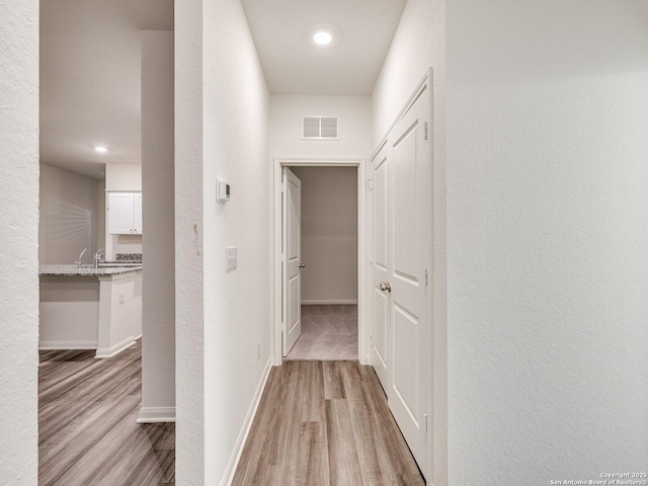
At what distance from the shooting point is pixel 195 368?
1360mm

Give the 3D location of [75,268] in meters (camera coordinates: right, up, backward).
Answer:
(-3.04, -0.32, -4.15)

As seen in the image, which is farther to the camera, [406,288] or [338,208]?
[338,208]

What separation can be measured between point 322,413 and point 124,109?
151 inches

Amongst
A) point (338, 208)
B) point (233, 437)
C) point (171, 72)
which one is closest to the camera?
point (233, 437)

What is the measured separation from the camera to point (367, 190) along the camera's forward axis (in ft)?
10.8

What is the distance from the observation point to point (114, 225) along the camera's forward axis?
6184 mm

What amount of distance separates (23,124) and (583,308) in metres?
1.95

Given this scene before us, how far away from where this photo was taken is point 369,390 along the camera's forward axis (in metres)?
2.76

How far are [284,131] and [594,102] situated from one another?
247cm

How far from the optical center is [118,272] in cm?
376

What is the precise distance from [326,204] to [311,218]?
0.40 m

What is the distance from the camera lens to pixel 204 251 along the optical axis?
1.37 meters

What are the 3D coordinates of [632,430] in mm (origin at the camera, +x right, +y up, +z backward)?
(1379, -840, -1520)

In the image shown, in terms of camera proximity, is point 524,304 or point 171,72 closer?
point 524,304

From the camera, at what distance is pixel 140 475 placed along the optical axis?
1793 millimetres

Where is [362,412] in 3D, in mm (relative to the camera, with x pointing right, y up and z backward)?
(276, -1201, -2404)

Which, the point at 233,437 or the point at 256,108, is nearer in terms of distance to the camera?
the point at 233,437

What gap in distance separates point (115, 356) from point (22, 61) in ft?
12.6

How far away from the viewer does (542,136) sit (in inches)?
58.6

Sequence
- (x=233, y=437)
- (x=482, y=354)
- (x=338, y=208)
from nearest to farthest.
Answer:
(x=482, y=354) → (x=233, y=437) → (x=338, y=208)

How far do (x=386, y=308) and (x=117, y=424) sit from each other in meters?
2.04

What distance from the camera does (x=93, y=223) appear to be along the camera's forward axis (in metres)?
7.82
